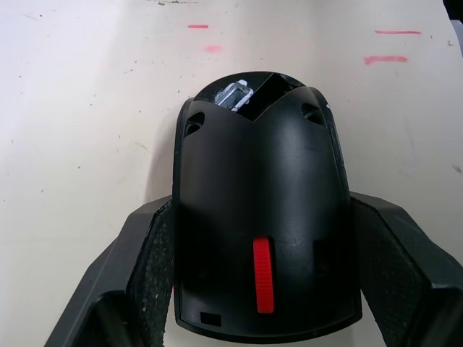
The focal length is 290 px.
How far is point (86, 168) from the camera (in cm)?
12.2
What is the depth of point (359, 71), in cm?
13.5
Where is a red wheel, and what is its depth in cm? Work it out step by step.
Pixel: (265, 274)
Endpoints: (261, 237), (266, 313)
Apparent size = √((266 - 261)² + (313 - 237)²) = 76 px
Real size ≈ 1.9 cm
Depth = focal length · real size / apparent size = 290 · 1.9 / 76 = 7.2 cm
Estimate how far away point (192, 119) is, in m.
0.103
